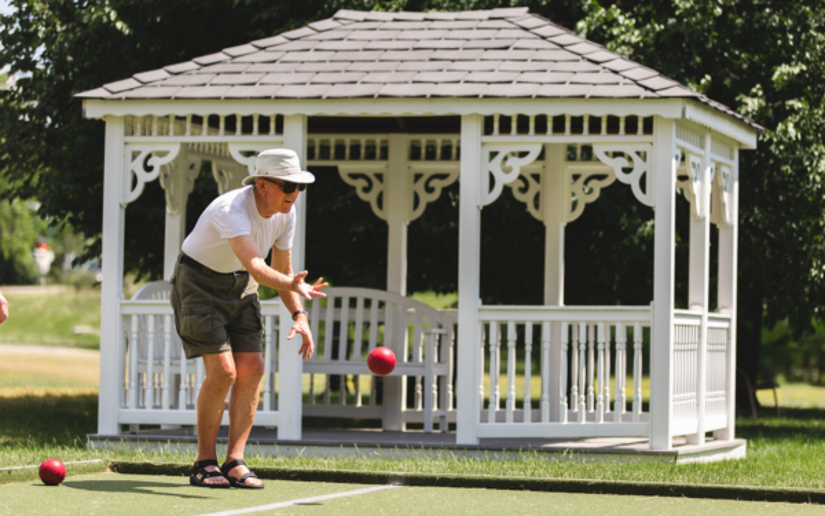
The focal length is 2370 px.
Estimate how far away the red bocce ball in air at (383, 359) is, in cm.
1528.9
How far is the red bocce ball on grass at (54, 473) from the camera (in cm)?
1300.0
